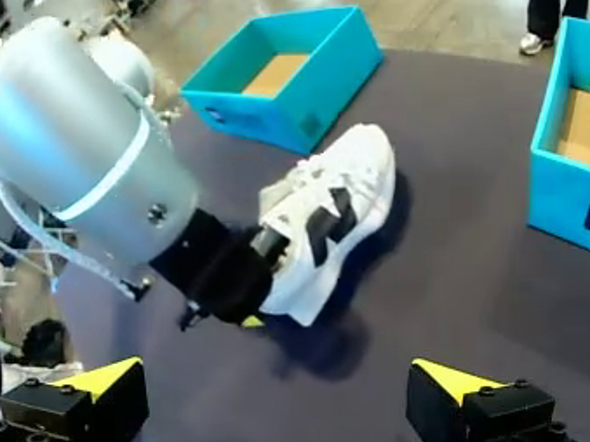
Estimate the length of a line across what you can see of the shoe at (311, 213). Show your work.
Physical size ~ 12.1 cm
Endpoints: (274, 186), (354, 244)
Size in pixels = sqrt((354 - 274)**2 + (244 - 186)**2) = 99 px
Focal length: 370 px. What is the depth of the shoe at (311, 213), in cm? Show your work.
Distance from the camera = focal length * physical size / size in pixels = 370 * 12.1 / 99 = 45.2 cm
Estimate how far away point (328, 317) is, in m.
0.488
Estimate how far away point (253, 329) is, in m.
0.539
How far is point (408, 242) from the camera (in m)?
0.482
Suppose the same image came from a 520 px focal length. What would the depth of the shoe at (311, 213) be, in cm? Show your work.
Distance from the camera = focal length * physical size / size in pixels = 520 * 12.1 / 99 = 63.6 cm
